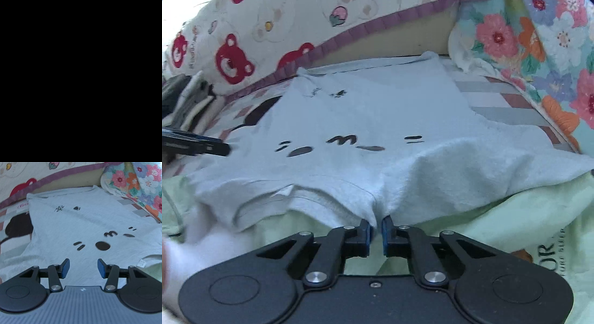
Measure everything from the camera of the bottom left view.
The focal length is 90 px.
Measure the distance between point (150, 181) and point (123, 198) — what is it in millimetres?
291

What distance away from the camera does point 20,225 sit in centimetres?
32.9

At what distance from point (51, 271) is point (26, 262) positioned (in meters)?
0.207

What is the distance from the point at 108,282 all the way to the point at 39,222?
349mm

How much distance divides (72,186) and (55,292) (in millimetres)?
676

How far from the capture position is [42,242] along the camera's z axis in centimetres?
28.2

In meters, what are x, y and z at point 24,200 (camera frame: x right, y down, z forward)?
(-0.351, -0.257, 0.454)

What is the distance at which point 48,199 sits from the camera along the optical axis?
0.461 metres

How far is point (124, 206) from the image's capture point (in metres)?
0.481

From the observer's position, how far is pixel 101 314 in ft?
0.130

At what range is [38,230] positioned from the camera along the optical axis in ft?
1.031

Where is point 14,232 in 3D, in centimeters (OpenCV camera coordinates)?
(-27.1, -3.9, 30.4)

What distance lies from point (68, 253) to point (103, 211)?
277 mm

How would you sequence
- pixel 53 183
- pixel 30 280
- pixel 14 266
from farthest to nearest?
pixel 53 183, pixel 14 266, pixel 30 280

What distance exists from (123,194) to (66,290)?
0.735 meters

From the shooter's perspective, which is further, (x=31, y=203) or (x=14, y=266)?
(x=31, y=203)

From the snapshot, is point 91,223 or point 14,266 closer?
point 14,266

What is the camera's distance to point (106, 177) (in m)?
0.589

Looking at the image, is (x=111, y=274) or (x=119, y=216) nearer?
(x=111, y=274)

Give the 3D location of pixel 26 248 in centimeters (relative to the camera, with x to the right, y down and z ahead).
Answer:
(-17.7, 1.9, 26.5)

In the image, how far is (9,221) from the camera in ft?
1.110

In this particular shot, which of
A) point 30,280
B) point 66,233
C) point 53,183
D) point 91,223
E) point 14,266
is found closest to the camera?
point 30,280

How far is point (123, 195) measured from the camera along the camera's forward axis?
582 millimetres
